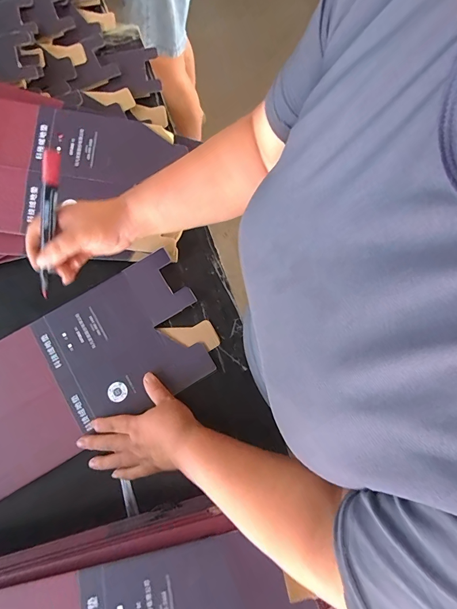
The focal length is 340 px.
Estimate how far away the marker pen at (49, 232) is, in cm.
38.2
